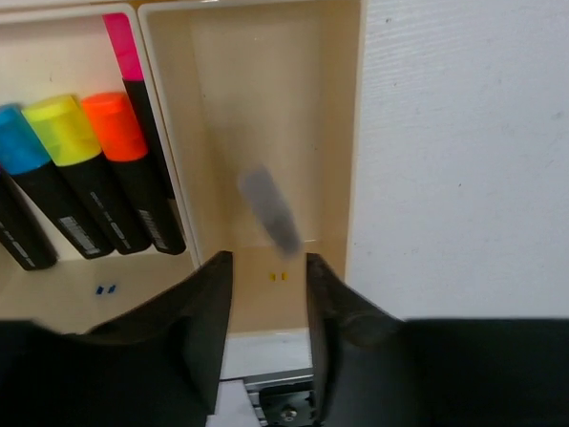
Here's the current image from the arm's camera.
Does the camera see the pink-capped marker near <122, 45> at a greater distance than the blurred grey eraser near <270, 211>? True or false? false
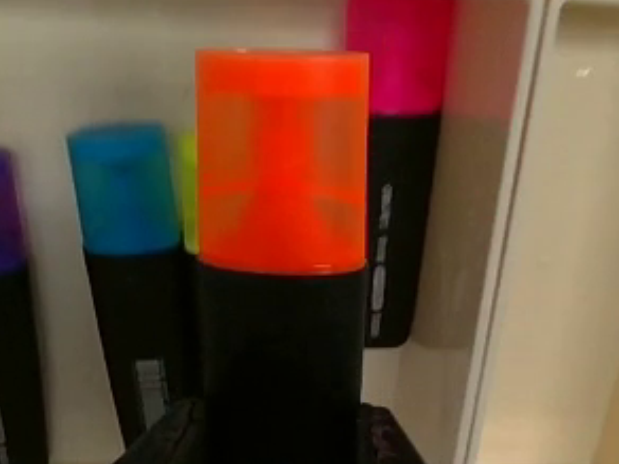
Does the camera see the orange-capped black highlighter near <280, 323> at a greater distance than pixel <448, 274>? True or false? false
